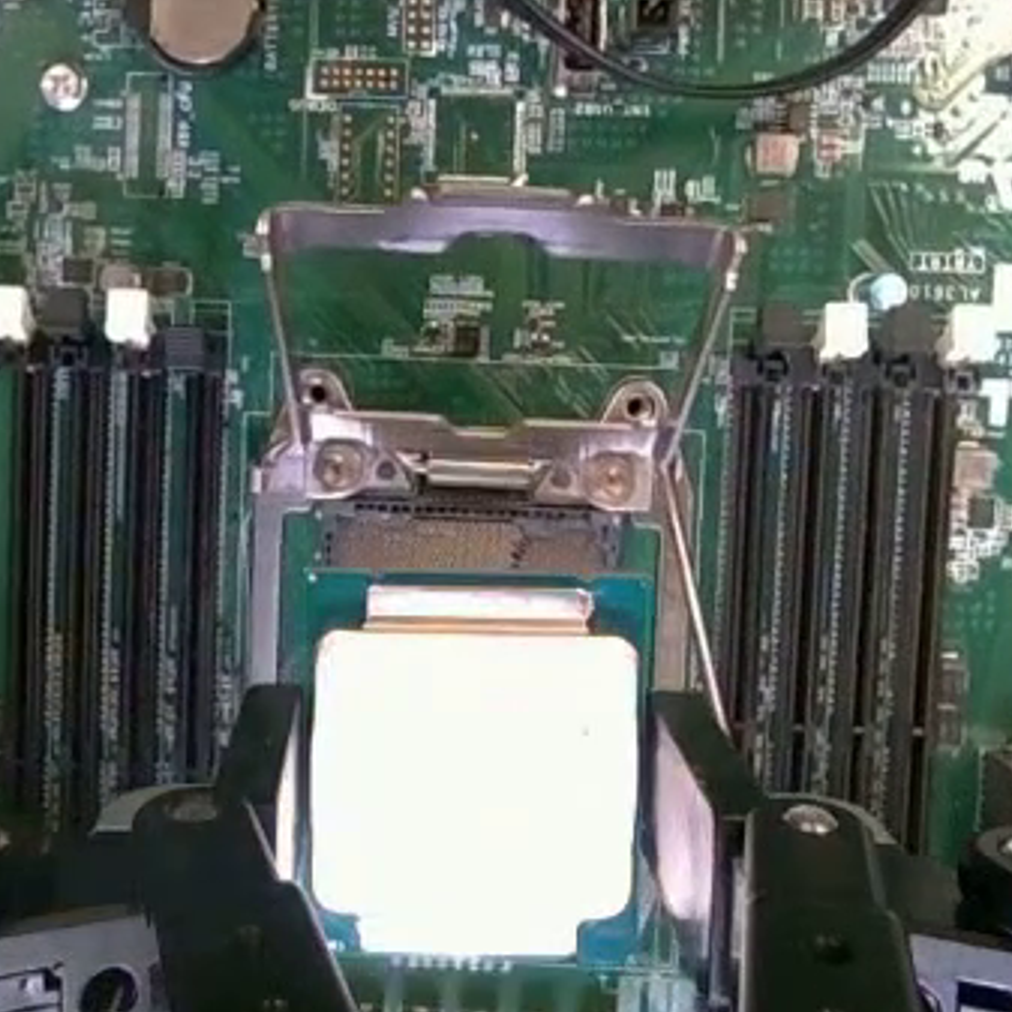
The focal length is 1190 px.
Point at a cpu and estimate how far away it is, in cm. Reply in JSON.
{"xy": [478, 791], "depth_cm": 13.8}
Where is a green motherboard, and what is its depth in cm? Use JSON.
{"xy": [415, 109], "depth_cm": 20.7}
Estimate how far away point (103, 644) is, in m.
0.212
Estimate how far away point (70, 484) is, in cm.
21.1
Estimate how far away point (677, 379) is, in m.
0.206
